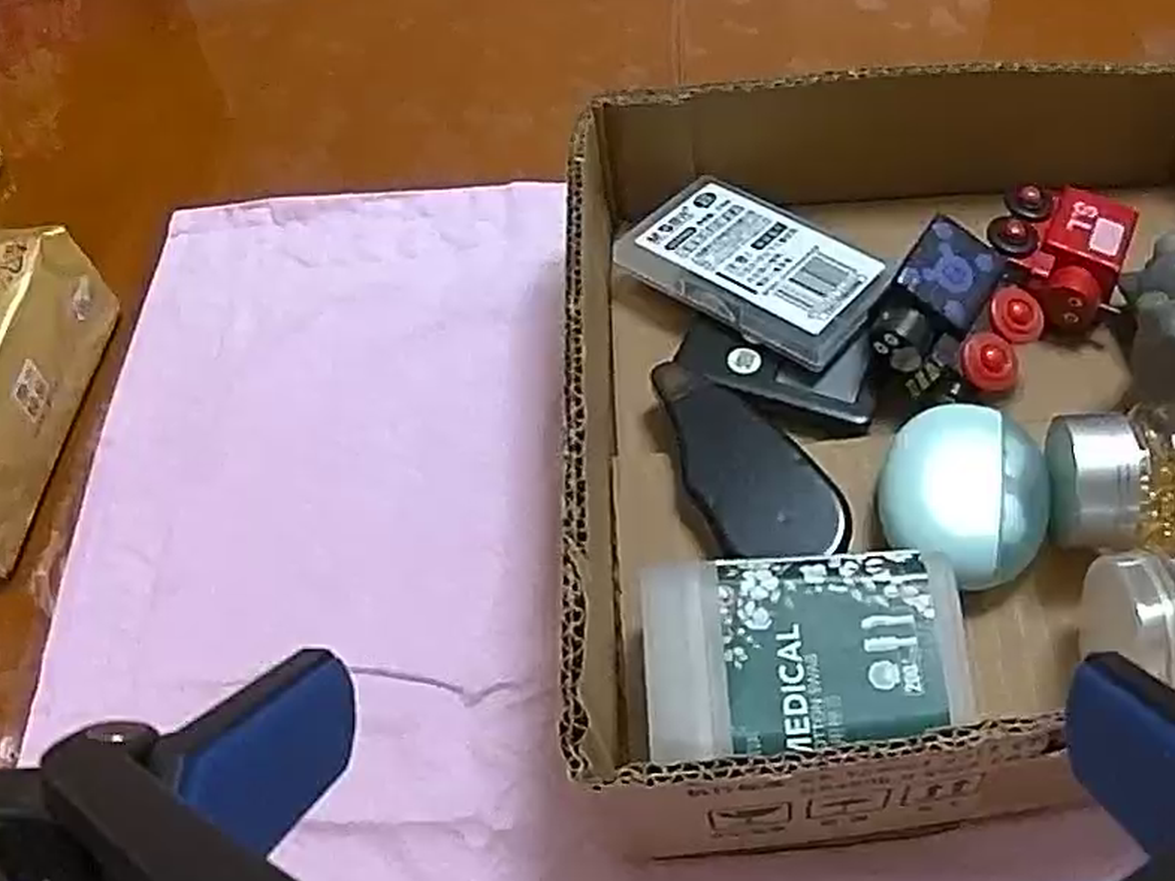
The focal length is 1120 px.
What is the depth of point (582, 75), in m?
0.503
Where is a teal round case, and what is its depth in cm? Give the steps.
Position in the image: (961, 492)
Endpoints: (891, 443), (1042, 541)
Size in the image = √((1042 - 891)² + (541 - 443)²) = 180 px
Actual size ≈ 5.3 cm
Distance from the camera = focal length × actual size / size in the image = 1120 × 5.3 / 180 = 33.0 cm
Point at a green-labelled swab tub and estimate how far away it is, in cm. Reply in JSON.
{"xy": [799, 657], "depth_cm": 26.8}
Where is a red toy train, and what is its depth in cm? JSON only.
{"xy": [1068, 253], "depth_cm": 36.6}
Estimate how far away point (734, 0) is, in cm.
53.8
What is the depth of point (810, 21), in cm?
52.6
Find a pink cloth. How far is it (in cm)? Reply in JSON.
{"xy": [305, 380], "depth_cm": 39.8}
